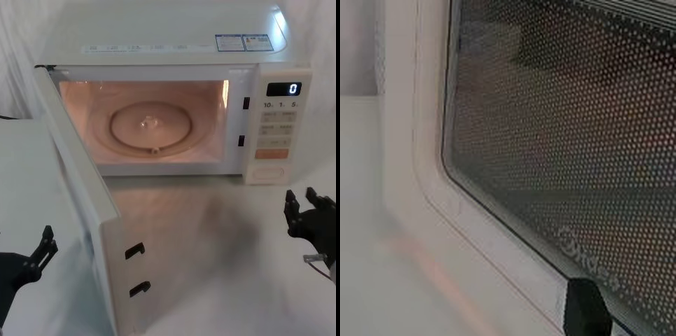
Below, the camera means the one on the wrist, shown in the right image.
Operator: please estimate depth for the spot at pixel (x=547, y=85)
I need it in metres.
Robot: 0.256 metres
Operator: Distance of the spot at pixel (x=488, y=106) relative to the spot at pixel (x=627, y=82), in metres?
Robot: 0.088 metres
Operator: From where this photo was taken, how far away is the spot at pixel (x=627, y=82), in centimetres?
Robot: 22.2 centimetres
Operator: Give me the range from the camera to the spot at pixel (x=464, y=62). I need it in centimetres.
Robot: 30.1 centimetres
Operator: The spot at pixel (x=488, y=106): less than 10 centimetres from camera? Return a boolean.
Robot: False
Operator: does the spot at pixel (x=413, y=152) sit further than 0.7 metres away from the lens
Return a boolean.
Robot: False
